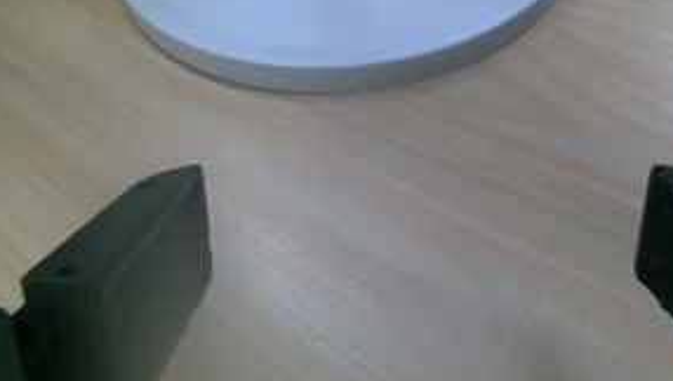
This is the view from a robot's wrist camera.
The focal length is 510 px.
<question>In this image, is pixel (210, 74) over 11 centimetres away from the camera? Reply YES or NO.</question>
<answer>YES</answer>
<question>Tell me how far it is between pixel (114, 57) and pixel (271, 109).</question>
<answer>roughly 7.2 centimetres</answer>
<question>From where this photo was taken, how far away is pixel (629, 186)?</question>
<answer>roughly 14.8 centimetres</answer>
